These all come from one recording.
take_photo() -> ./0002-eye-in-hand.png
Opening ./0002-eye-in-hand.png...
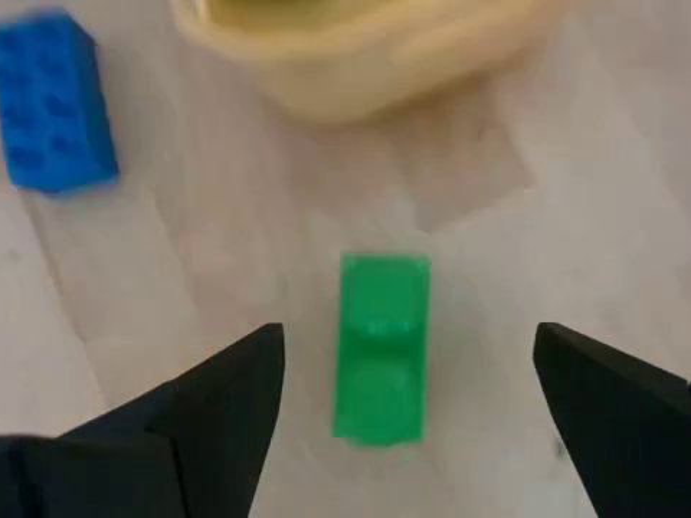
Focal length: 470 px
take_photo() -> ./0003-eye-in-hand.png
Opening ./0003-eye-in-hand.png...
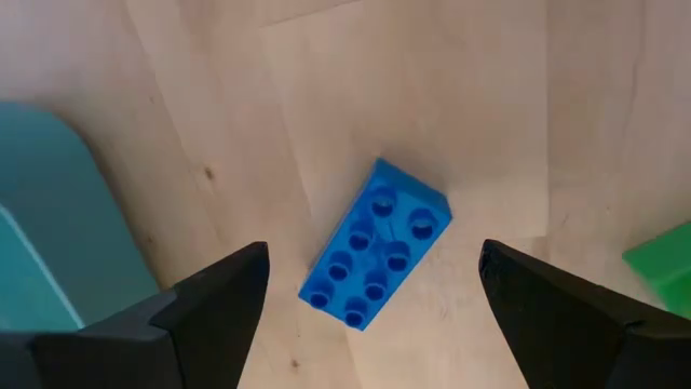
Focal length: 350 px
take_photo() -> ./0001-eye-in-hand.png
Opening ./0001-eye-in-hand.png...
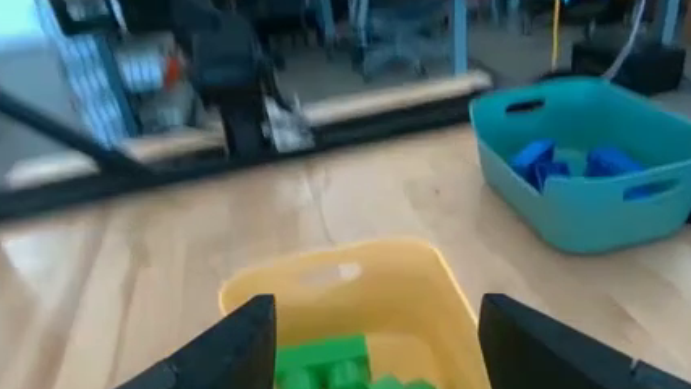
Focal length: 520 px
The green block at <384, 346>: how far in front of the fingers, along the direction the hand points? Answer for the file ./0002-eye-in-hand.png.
around 1.4 inches
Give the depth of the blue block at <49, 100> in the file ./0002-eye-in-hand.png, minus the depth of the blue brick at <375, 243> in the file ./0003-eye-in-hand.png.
1.0 inches
